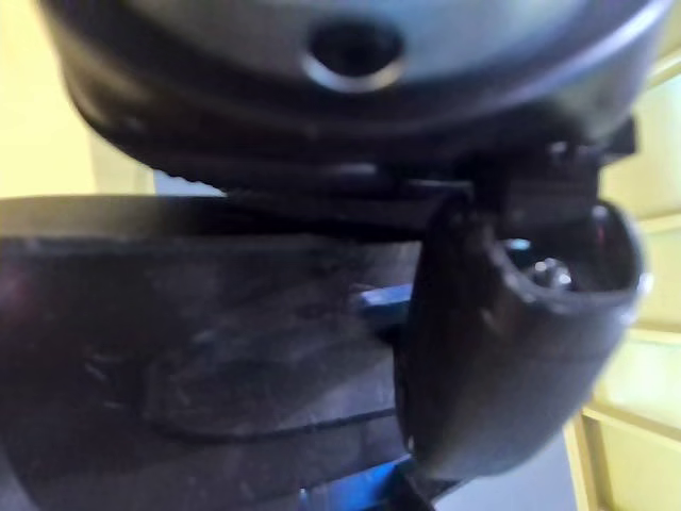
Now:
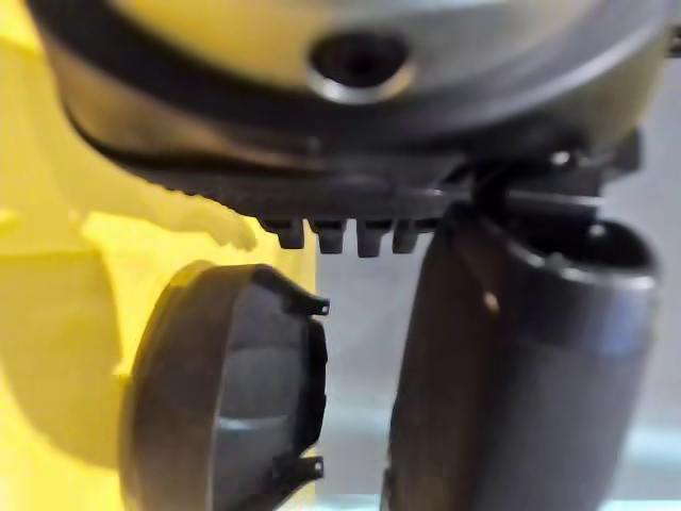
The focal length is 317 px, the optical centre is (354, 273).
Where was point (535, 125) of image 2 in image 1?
on the gripper
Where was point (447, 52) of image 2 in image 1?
moved
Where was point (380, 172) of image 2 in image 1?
on the gripper
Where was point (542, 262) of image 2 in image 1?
on the gripper
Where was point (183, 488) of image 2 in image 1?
out of view
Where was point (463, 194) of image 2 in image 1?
on the gripper
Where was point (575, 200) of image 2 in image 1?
moved
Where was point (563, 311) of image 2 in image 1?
on the gripper
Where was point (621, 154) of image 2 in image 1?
on the gripper
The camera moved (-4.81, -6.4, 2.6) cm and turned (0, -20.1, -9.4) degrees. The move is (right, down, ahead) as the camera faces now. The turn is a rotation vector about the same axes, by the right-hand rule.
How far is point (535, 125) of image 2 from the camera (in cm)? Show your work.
Same point in image 1: it moves with the camera, so can't triangulate
Depth by eye ≈ 4.4 cm
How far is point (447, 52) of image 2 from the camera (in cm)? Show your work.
Same point in image 1: it moved, so can't triangulate
Depth by eye ≈ 3.9 cm
